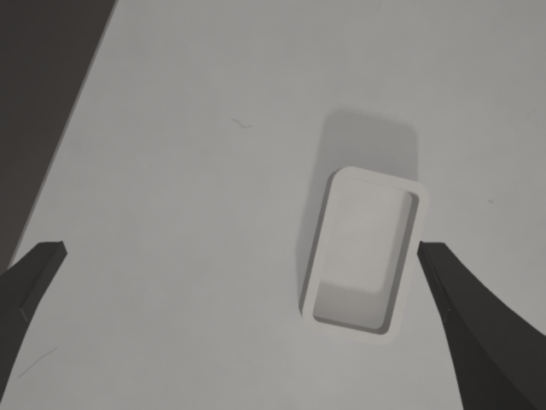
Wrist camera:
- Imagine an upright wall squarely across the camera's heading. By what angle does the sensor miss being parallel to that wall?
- 86°
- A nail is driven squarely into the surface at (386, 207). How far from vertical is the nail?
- 0°
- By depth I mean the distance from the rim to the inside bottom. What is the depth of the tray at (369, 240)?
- 0.008 metres
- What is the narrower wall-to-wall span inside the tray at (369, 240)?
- 0.033 metres
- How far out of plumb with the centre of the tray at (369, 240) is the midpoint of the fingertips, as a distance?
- 0.052 metres
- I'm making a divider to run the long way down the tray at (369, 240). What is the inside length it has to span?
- 0.061 metres
